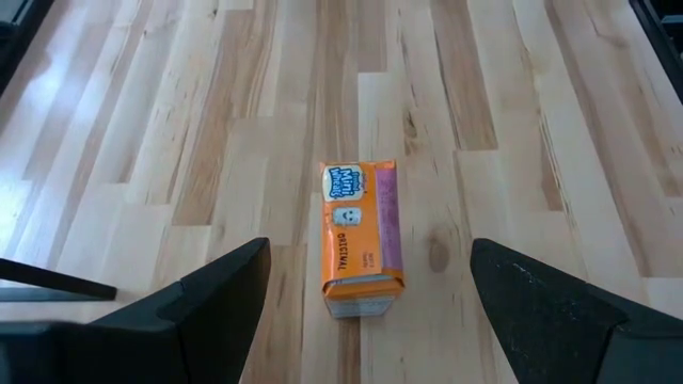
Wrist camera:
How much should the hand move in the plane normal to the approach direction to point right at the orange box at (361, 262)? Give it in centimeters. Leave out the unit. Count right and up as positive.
-0.2, -2.9
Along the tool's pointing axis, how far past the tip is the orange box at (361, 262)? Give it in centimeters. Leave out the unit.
4.4
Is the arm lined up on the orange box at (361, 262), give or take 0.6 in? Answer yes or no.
No.
